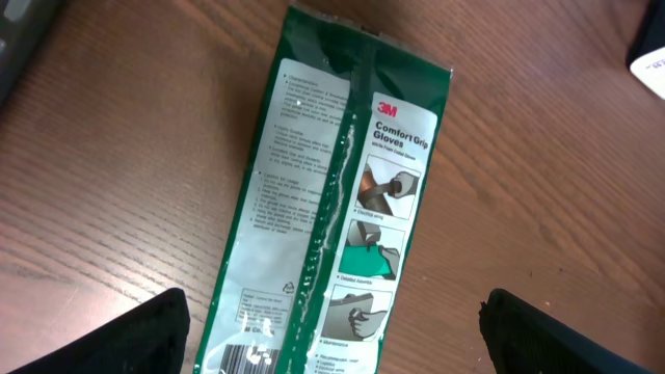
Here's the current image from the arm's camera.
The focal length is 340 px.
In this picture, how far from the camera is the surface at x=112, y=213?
~8.3 in.
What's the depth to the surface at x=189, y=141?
~8.8 in.
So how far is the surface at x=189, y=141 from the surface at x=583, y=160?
~14.2 in.
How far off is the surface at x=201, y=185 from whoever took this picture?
~8.9 in.
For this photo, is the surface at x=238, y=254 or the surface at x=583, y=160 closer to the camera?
The surface at x=238, y=254.
